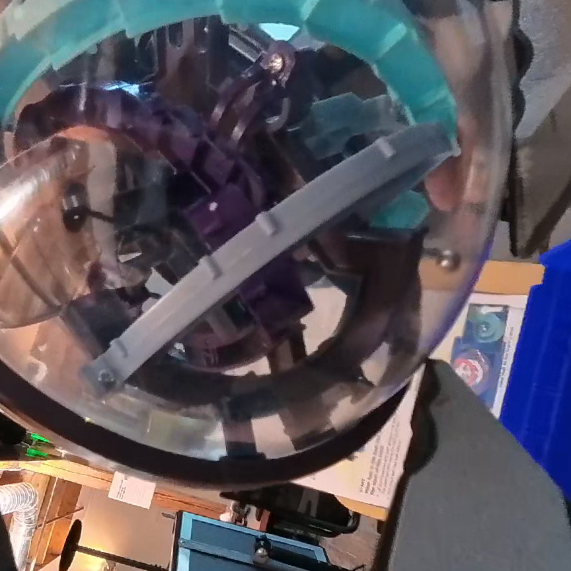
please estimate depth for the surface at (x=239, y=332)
99mm
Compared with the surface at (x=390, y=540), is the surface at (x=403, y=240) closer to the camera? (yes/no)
No
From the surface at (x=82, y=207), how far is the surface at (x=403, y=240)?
60mm
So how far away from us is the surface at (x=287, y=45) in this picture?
108mm
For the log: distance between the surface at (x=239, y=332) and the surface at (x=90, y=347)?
27mm
